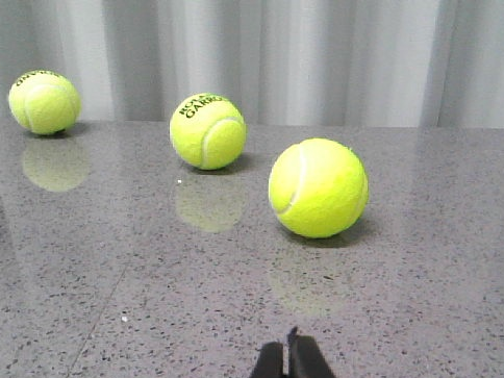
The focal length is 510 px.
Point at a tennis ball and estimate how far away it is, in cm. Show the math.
Pixel: (319, 182)
Edge pixels: (269, 188), (368, 188)
Size in pixels = 368 - 269 = 99 px
Real size ≈ 6.4 cm
Depth = focal length * real size / size in pixels = 510 * 6.4 / 99 = 33.0 cm
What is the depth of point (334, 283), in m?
0.292
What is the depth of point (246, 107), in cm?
63.3
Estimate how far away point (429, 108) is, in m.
0.636
